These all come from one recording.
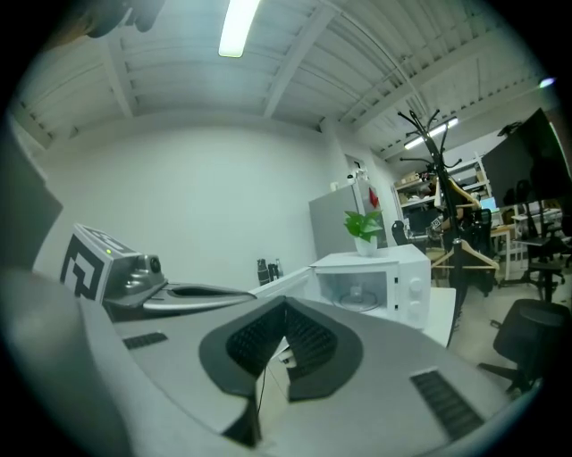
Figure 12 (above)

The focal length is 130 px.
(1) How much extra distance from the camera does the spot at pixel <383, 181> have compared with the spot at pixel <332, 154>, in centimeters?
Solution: 81
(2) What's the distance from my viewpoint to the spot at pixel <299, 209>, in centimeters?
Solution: 137
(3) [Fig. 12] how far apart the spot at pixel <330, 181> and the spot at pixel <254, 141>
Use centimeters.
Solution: 103
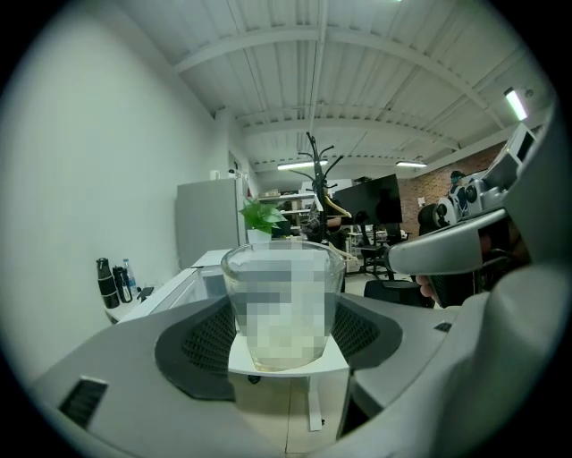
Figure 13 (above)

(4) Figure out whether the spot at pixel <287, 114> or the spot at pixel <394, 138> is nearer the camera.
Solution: spot at pixel <287, 114>
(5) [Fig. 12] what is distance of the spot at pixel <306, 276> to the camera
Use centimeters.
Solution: 50
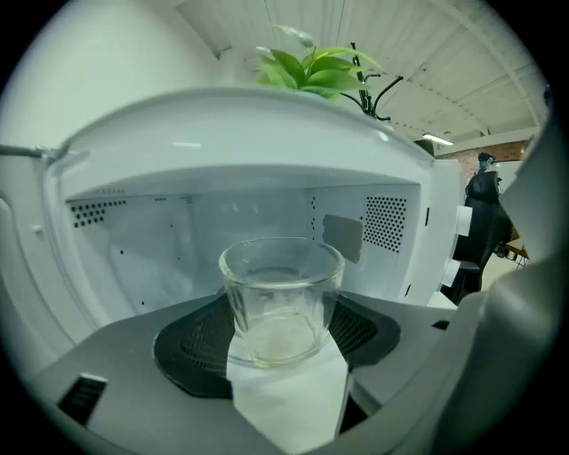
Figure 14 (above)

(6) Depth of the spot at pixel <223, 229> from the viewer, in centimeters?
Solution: 30
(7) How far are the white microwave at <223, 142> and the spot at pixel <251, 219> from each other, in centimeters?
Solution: 27
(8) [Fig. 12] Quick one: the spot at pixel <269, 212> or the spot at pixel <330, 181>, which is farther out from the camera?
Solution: spot at pixel <330, 181>
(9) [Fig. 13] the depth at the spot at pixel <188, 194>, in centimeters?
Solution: 87
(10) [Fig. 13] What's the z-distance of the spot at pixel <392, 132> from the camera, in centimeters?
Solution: 188
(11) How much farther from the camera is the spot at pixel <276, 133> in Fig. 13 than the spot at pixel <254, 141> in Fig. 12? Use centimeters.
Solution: 81
